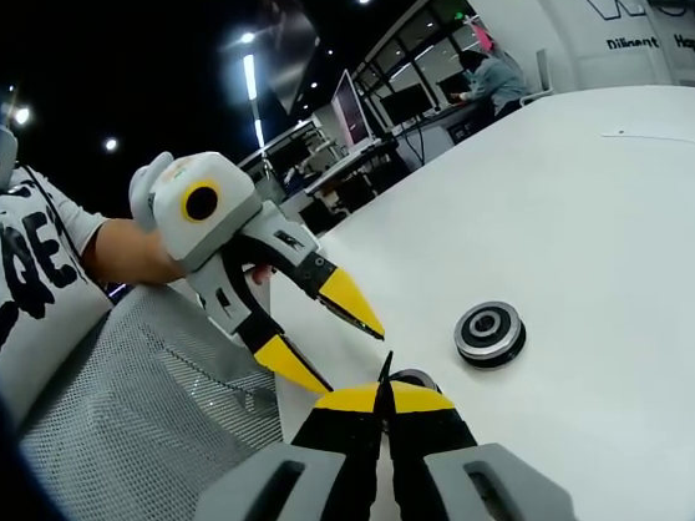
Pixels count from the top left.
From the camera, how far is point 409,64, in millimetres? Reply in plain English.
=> The z-distance from the camera to point 409,64 is 3226 millimetres.
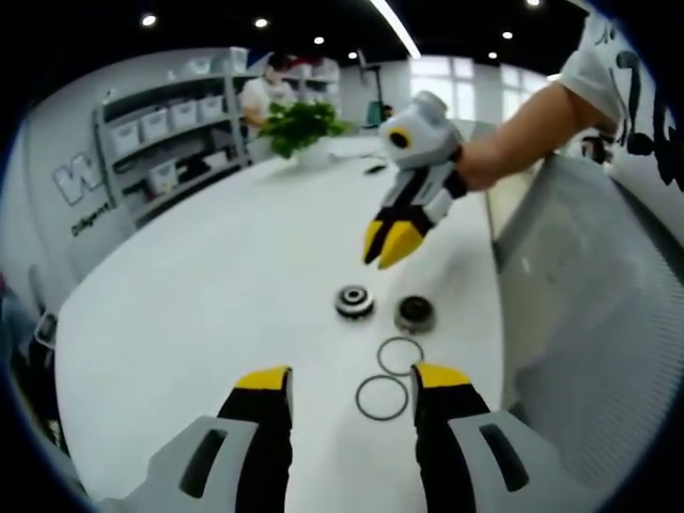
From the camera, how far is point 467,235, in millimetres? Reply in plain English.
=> The z-distance from the camera to point 467,235 is 348 millimetres.
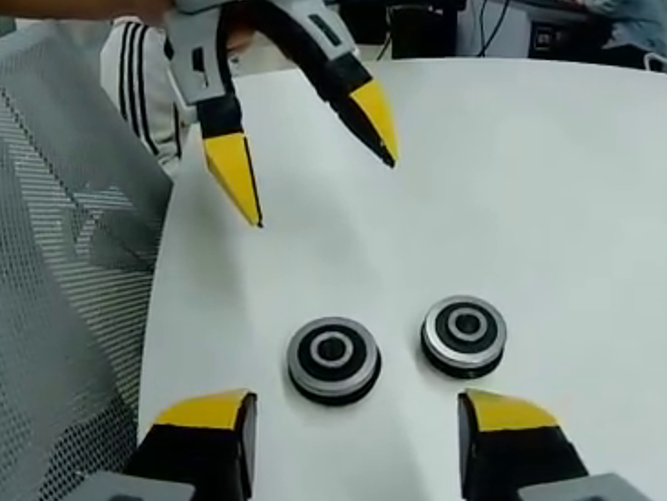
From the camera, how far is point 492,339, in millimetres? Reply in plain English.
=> The z-distance from the camera to point 492,339 is 169 millimetres.
